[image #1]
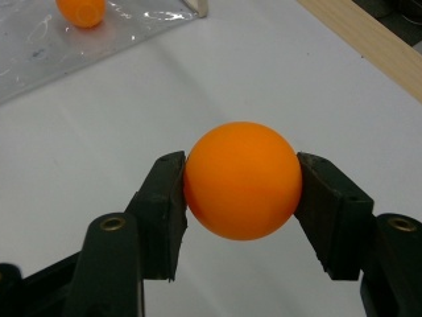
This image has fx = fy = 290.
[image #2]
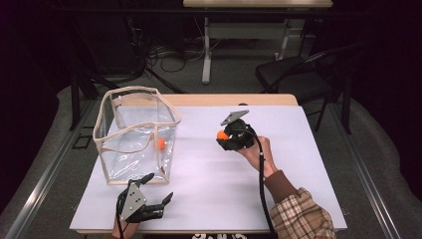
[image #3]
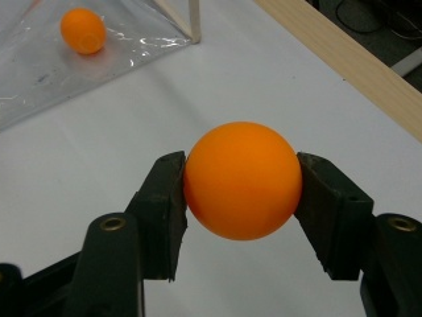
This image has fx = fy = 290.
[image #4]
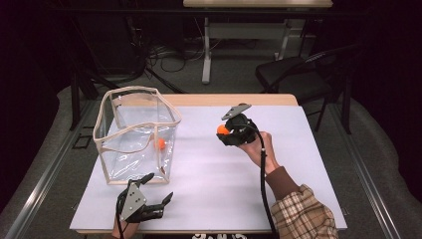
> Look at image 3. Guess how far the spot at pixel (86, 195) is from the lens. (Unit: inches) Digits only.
8.9
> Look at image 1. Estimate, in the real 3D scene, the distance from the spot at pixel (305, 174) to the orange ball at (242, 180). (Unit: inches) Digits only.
0.9
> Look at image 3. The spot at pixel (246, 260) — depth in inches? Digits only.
8.5
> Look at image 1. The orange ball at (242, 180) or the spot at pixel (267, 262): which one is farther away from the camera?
spot at pixel (267, 262)
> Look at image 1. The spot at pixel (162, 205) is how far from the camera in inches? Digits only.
2.7
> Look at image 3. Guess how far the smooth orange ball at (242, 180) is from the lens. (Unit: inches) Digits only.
3.0
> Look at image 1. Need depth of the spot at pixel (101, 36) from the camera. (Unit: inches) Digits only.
10.5
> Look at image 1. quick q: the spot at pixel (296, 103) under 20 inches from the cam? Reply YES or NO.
YES.
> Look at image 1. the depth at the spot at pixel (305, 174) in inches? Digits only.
3.4
